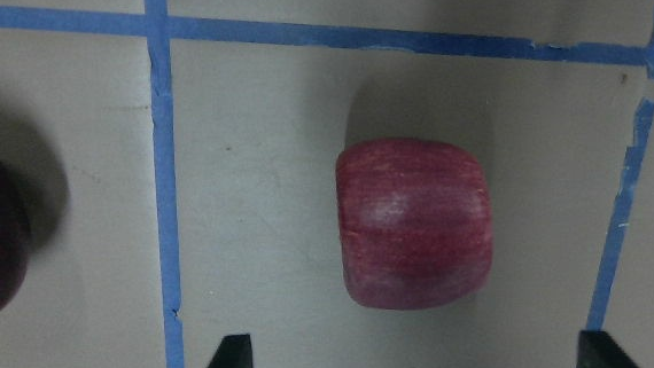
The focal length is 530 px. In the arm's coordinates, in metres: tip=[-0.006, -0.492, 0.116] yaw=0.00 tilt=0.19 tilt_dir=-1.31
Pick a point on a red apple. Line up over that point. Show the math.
Red apple: pixel (411, 196)
Going straight down, the gripper lands at: (395, 261)
Offset right in the picture ≈ 0.007 m
Offset up in the picture ≈ 0.024 m
Picture right, in the arm's axes = (cos(yaw), sin(yaw)) = (cos(0.00), sin(0.00)) = (1.000, 0.000)
Picture up, in the arm's axes = (-sin(yaw), cos(yaw)) = (0.000, 1.000)
Move = offset right × picture right + offset up × picture up = 0.007 × (1.000, 0.000) + 0.024 × (0.000, 1.000) = (0.007, 0.024) m
New position = tip + move = (-0.006, -0.492) + (0.007, 0.024) = (0.001, -0.468) m
Length of the move = √(0.007² + 0.024²) = 0.025 m
Lined up before the move (within 0.02 m)? 0.025 ≥ 0.02, so no
